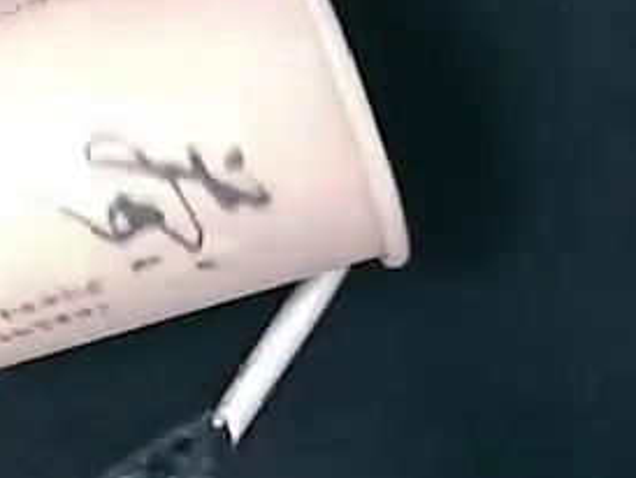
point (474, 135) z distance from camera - 9.0 inches
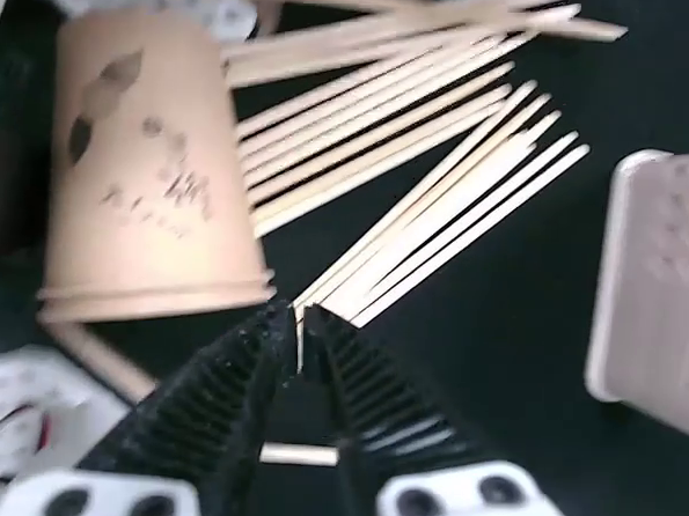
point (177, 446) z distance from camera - 3.5 inches
